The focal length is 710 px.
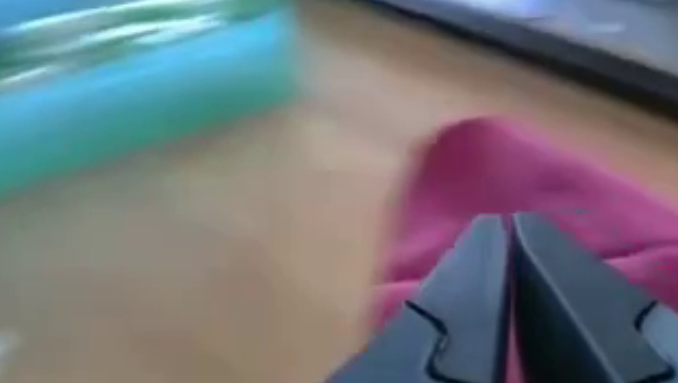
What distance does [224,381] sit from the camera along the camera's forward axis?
334 mm

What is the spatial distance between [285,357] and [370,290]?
0.159 feet

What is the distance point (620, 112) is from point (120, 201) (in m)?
0.292

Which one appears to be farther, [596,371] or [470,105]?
[470,105]

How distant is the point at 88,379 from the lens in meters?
0.357

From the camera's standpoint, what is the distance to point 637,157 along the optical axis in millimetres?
351

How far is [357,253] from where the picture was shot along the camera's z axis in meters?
0.362

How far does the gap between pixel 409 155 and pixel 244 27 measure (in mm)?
121

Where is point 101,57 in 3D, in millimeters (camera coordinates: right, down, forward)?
(-162, -94, 512)

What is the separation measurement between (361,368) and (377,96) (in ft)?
1.256

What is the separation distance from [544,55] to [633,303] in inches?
14.33

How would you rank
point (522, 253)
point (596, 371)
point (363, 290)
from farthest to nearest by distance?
point (363, 290) → point (522, 253) → point (596, 371)

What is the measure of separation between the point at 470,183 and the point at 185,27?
0.239m

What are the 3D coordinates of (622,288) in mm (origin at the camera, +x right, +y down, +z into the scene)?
(31, 11, 75)

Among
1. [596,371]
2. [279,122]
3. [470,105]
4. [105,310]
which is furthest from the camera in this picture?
[279,122]

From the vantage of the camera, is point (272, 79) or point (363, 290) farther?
point (272, 79)

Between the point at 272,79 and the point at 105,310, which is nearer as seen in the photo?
the point at 105,310

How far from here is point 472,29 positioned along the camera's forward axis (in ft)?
1.457

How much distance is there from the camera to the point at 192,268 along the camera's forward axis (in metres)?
0.385

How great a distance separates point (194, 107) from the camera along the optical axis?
0.454 meters

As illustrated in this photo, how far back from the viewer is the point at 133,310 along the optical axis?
1.239 ft

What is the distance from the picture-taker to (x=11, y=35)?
0.557 m

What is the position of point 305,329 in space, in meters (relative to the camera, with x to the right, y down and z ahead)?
(-0.014, 0.063, 0.340)
